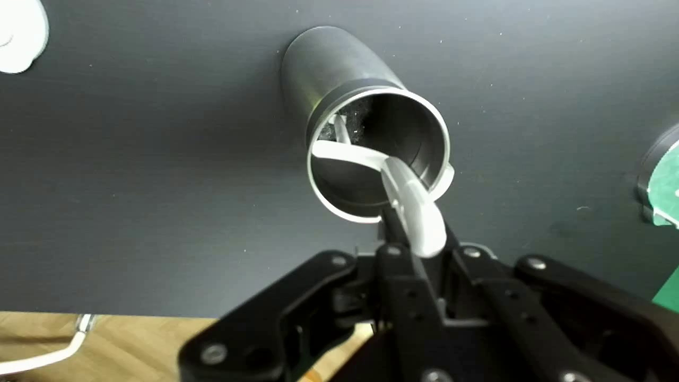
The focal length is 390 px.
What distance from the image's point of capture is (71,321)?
4.719 ft

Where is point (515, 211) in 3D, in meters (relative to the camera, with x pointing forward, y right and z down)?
(0.569, 0.254, 0.027)

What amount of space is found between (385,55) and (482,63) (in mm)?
117

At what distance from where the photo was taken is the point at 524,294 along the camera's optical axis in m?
0.10

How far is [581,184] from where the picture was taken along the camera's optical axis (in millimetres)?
564

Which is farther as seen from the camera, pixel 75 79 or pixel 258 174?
pixel 258 174

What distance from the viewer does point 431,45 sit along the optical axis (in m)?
0.43

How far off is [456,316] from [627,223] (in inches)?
25.54

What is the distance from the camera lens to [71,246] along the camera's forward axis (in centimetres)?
47.5

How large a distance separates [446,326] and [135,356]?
1.84 metres

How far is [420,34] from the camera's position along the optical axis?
420 mm

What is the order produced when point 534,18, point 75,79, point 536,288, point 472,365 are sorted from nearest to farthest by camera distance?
1. point 472,365
2. point 536,288
3. point 75,79
4. point 534,18

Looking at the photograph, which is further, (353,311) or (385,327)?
(353,311)

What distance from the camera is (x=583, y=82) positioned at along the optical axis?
0.48m

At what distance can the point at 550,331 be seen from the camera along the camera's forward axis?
3.32 inches

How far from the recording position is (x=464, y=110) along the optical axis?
47.3cm

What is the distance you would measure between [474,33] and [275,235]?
342mm

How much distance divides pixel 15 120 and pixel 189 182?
0.17m

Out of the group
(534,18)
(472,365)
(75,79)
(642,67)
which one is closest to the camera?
(472,365)

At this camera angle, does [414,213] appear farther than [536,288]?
Yes

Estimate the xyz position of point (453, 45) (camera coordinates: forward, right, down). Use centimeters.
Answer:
(43.1, 12.4, -16.4)

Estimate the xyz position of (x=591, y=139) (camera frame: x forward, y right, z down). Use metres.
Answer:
(0.528, 0.339, -0.073)

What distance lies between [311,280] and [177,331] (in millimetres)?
1670
